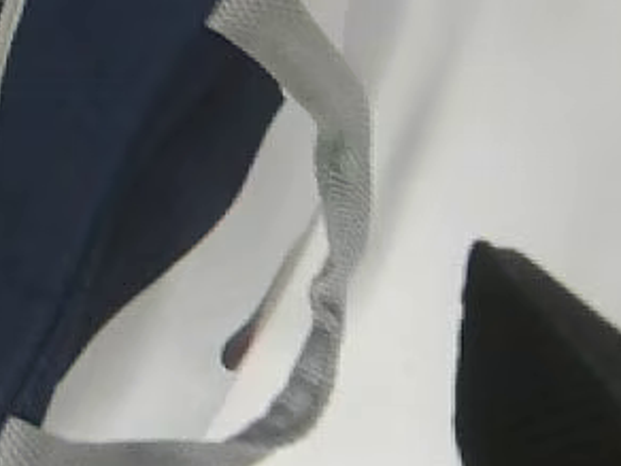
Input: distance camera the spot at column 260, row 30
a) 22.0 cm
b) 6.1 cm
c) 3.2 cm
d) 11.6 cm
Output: a
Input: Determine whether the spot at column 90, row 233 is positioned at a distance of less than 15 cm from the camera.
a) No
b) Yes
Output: a
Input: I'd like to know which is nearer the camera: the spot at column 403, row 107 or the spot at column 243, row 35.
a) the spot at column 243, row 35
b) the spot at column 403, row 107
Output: a
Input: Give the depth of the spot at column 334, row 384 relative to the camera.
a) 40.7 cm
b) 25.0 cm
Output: a
